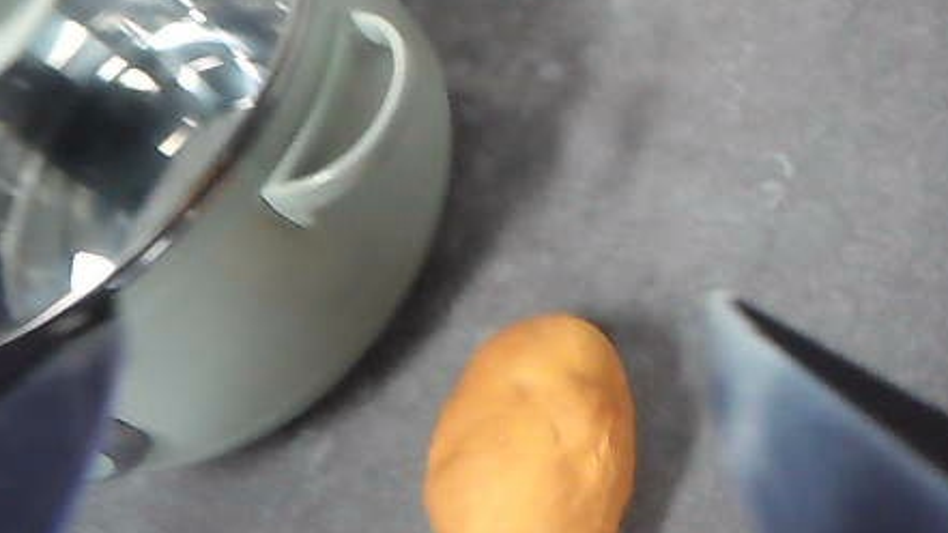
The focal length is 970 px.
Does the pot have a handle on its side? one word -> Yes
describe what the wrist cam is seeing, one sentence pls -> An orange-brown, potato-like object sits between two gripper fingers on a grey surface, next to a pale green-grey pot with a shiny rim and a loop handle.
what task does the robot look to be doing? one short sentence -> It seems to be lining up to grasp the orange-brown object, or it has just let go of it.
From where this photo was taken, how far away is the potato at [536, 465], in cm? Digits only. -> 29.2
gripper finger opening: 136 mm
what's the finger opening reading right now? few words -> 136 mm
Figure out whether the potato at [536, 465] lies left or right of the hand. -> right
